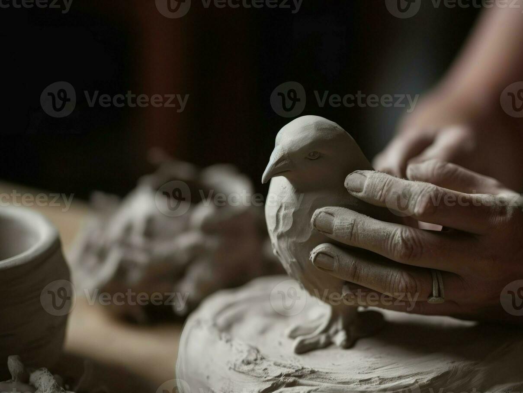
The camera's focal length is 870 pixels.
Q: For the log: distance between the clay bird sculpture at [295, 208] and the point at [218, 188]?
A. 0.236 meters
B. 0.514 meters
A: A
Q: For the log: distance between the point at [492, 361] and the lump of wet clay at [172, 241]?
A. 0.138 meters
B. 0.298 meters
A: B
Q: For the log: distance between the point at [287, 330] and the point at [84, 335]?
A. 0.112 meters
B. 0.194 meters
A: B
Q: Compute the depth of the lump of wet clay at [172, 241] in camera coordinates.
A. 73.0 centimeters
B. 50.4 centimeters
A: A
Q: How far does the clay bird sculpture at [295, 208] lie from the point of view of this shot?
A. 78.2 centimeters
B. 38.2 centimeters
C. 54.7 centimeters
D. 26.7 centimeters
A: C
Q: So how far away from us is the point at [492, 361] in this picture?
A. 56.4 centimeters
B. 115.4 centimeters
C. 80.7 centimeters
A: A
